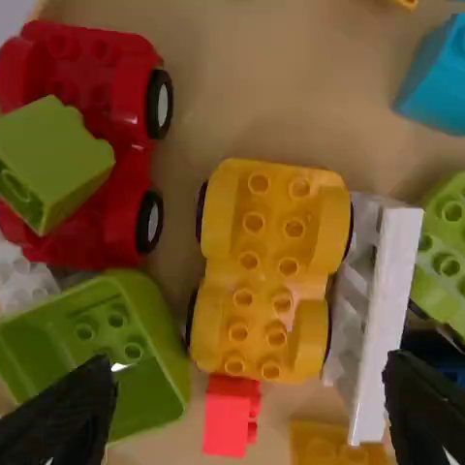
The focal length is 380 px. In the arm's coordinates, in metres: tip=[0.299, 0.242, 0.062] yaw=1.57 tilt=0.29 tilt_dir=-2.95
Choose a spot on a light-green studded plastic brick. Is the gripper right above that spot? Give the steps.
Light-green studded plastic brick: pixel (43, 162)
Where the gripper would land: (258, 298)
Offset right in the image ≈ -0.069 m
Offset up in the image ≈ 0.054 m
Image right, in the arm's axes = (cos(yaw), sin(yaw)) = (cos(1.57), sin(1.57)) = (0.001, 1.000)
Image up, in the arm's axes = (-sin(yaw), cos(yaw)) = (-1.000, 0.001)
Move = offset right × image right + offset up × image up = -0.069 × (0.001, 1.000) + 0.054 × (-1.000, 0.001) = (-0.054, -0.069) m
New position = tip + move = (0.299, 0.242) + (-0.054, -0.069) = (0.245, 0.173) m
Length of the move = √((-0.054)² + (-0.069)²) = 0.088 m
Lined up (within 0.02 m)? 0.088 ≥ 0.02, so no
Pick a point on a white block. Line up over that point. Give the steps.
White block: pixel (370, 295)
Where the gripper would land: (258, 298)
Offset right in the image ≈ 0.042 m
Offset up in the image ≈ 0.005 m
Image right, in the arm's axes = (cos(yaw), sin(yaw)) = (cos(1.57), sin(1.57)) = (0.001, 1.000)
Image up, in the arm's axes = (-sin(yaw), cos(yaw)) = (-1.000, 0.001)
Move = offset right × image right + offset up × image up = 0.042 × (0.001, 1.000) + 0.005 × (-1.000, 0.001) = (-0.005, 0.042) m
New position = tip + move = (0.299, 0.242) + (-0.005, 0.042) = (0.294, 0.284) m
Length of the move = √((-0.005)² + 0.042²) = 0.042 m
Lined up to begin with (within 0.02 m)? 0.042 ≥ 0.02, so no
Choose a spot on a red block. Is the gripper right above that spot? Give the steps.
Red block: pixel (232, 397)
Where the gripper would land: (258, 298)
Offset right in the image ≈ -0.011 m
Offset up in the image ≈ -0.045 m
Image right, in the arm's axes = (cos(yaw), sin(yaw)) = (cos(1.57), sin(1.57)) = (0.001, 1.000)
Image up, in the arm's axes = (-sin(yaw), cos(yaw)) = (-1.000, 0.001)
Move = offset right × image right + offset up × image up = -0.011 × (0.001, 1.000) + (-0.045) × (-1.000, 0.001) = (0.045, -0.011) m
New position = tip + move = (0.299, 0.242) + (0.045, -0.011) = (0.344, 0.231) m
Length of the move = √(0.045² + (-0.011)²) = 0.046 m
Lined up (within 0.02 m)? 0.046 ≥ 0.02, so no
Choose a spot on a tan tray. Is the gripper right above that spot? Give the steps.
Tan tray: pixel (289, 81)
Where the gripper would land: (258, 298)
Offset right in the image ≈ 0.012 m
Offset up in the image ≈ 0.088 m
Image right, in the arm's axes = (cos(yaw), sin(yaw)) = (cos(1.57), sin(1.57)) = (0.001, 1.000)
Image up, in the arm's axes = (-sin(yaw), cos(yaw)) = (-1.000, 0.001)
Move = offset right × image right + offset up × image up = 0.012 × (0.001, 1.000) + 0.088 × (-1.000, 0.001) = (-0.088, 0.012) m
New position = tip + move = (0.299, 0.242) + (-0.088, 0.012) = (0.211, 0.254) m
Length of the move = √((-0.088)² + 0.012²) = 0.089 m
Lined up (within 0.02 m)? 0.089 ≥ 0.02, so no
